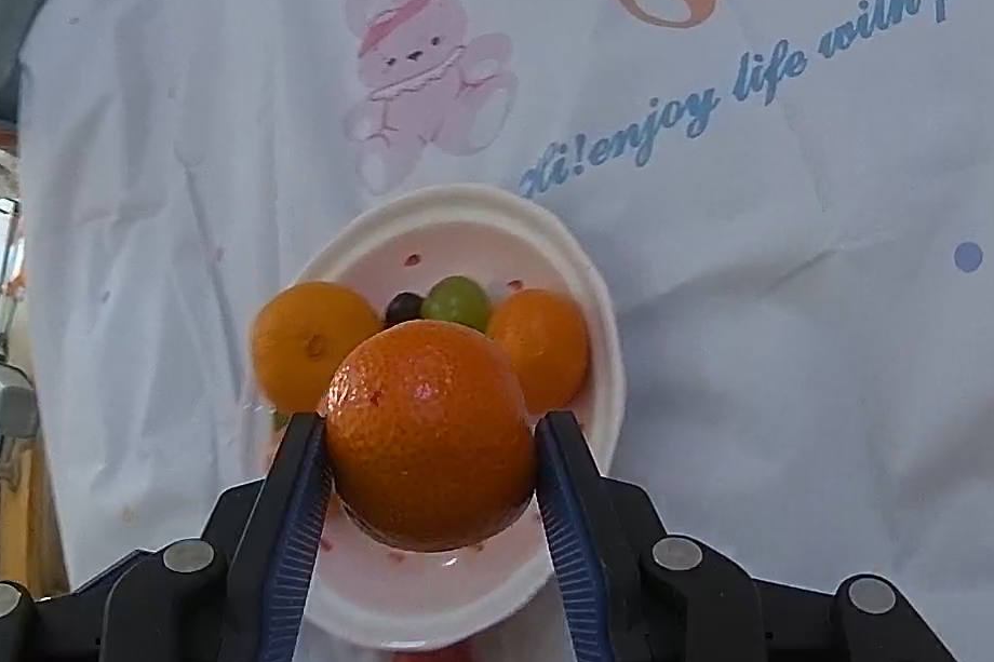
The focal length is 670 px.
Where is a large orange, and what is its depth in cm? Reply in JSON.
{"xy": [426, 408], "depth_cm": 10.8}
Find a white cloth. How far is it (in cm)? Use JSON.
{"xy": [972, 306], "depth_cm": 15.3}
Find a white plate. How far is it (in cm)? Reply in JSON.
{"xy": [384, 598], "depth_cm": 24.4}
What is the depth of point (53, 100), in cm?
48.9
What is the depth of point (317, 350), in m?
0.27
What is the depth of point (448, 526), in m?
0.11
